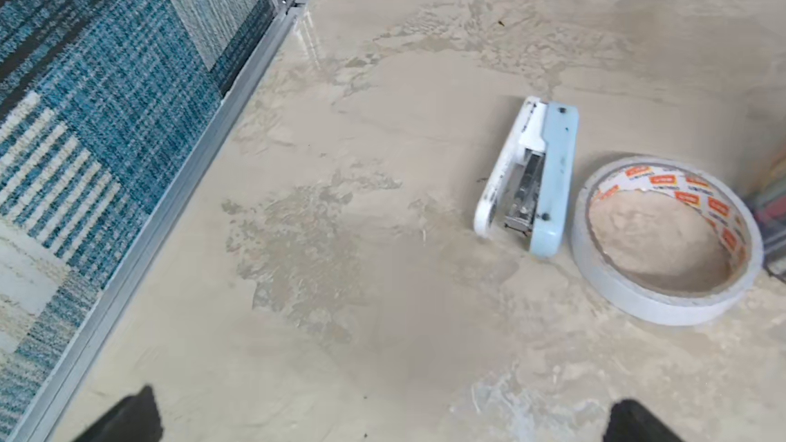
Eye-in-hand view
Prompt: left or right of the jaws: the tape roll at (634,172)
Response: Right

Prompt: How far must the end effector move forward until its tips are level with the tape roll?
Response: Roughly 7.4 inches

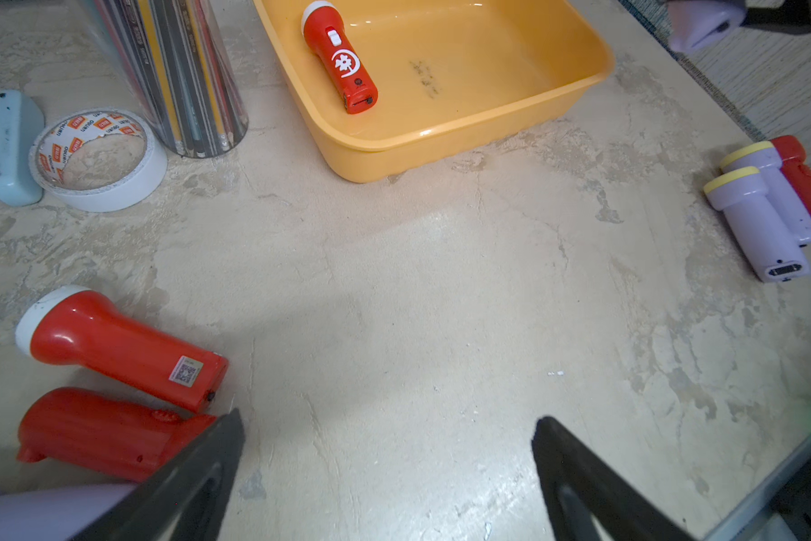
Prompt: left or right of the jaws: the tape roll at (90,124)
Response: Left

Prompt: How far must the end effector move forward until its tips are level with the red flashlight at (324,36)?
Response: Roughly 12.9 inches

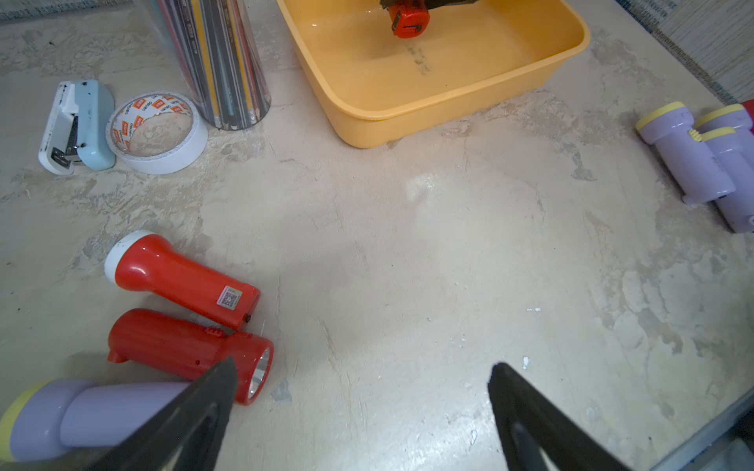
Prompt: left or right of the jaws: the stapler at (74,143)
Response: Left

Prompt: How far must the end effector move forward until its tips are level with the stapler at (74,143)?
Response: Roughly 8.5 inches

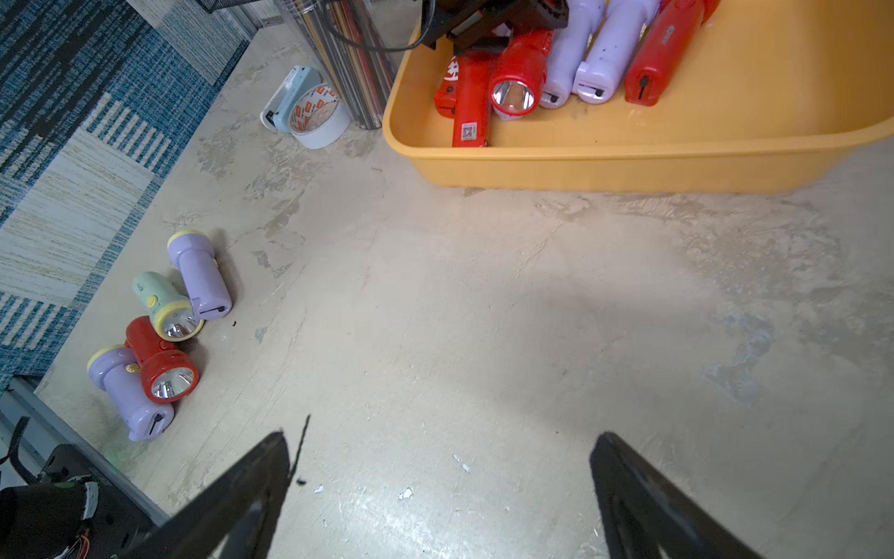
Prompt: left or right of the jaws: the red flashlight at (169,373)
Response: Left

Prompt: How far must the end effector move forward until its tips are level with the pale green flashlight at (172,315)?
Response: Roughly 9.4 inches

